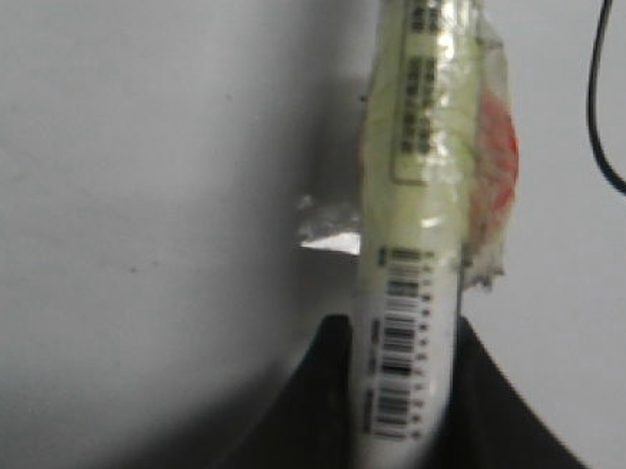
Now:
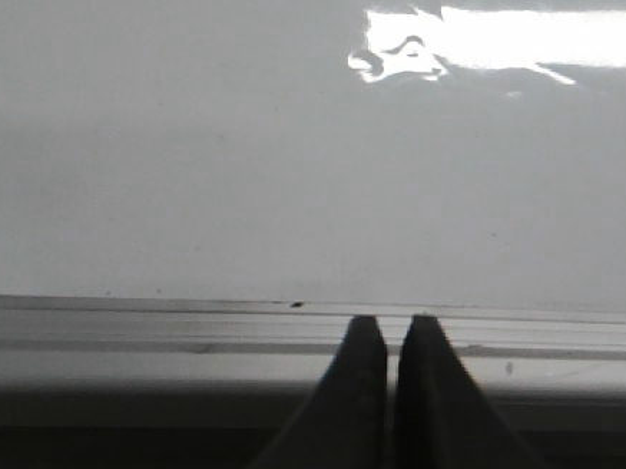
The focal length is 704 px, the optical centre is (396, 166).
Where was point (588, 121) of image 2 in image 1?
out of view
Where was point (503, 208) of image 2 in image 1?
out of view
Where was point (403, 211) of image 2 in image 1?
out of view
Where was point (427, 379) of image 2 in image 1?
on the gripper
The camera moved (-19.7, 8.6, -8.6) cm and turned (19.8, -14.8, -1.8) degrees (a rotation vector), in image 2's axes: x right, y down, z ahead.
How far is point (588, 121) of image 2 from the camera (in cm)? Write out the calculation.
Match in image 1: out of view, so can't triangulate
Depth by eye: about 18.3 cm
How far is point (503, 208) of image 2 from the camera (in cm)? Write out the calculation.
Match in image 1: out of view, so can't triangulate
Depth by eye: about 17.4 cm
